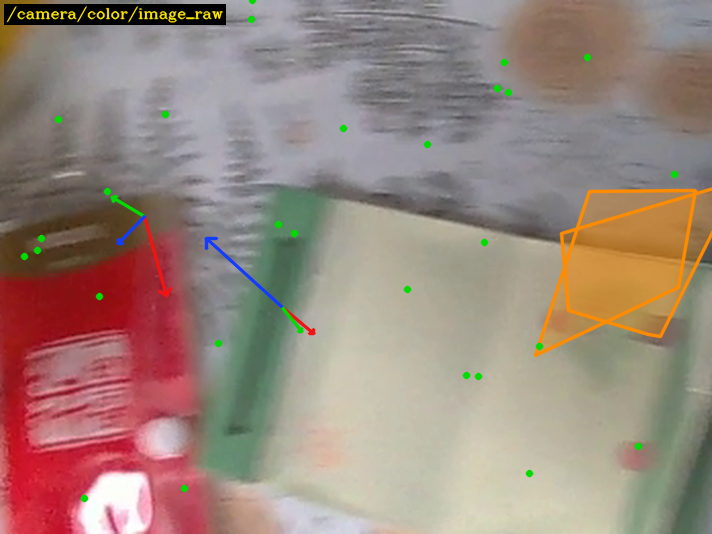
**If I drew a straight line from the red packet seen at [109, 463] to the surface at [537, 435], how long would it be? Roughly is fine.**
138 millimeters

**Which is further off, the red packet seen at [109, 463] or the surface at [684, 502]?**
the red packet seen at [109, 463]

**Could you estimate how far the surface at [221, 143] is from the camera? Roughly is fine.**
281 millimeters

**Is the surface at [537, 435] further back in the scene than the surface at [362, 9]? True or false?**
false

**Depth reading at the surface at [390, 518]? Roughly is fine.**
221 millimeters

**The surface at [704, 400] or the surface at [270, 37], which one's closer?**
the surface at [704, 400]

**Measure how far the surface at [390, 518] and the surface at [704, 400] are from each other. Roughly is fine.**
91 millimeters

